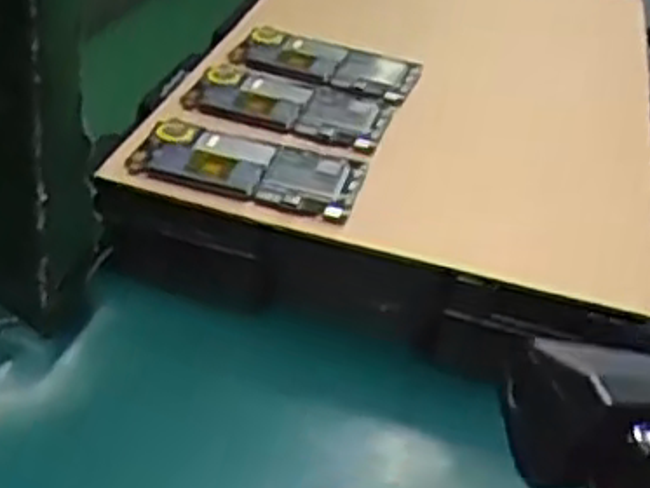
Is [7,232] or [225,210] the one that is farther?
[225,210]

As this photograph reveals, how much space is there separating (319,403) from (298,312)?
4.9 cm

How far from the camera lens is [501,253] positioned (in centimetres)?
172.9

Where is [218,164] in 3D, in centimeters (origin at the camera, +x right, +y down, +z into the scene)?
(-5.8, -4.4, 53.7)

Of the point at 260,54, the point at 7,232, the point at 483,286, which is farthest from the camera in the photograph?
the point at 260,54

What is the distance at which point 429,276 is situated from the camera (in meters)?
0.502

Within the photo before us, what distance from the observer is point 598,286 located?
1.946 m

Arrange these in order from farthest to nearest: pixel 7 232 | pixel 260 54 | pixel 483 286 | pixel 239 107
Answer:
pixel 260 54 → pixel 239 107 → pixel 483 286 → pixel 7 232

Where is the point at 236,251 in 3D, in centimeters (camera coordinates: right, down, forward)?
(-4.8, 0.4, 52.3)

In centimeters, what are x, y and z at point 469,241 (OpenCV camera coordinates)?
(23.7, -0.4, 163.8)

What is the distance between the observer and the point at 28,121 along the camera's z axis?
1.344ft

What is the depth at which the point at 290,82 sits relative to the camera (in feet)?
2.090

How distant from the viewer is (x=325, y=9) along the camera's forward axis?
3.442 ft

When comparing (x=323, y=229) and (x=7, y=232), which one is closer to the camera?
(x=7, y=232)

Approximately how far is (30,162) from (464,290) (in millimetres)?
222

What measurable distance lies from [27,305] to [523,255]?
4.347 ft

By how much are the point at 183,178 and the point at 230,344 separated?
92 mm

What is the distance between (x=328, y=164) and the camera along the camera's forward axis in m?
0.559

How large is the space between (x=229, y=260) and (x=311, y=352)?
6.6cm

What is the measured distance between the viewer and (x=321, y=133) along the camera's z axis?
593mm

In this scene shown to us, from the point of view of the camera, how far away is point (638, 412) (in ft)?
0.770

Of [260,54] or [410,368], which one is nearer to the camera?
[410,368]

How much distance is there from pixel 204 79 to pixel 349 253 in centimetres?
18.0
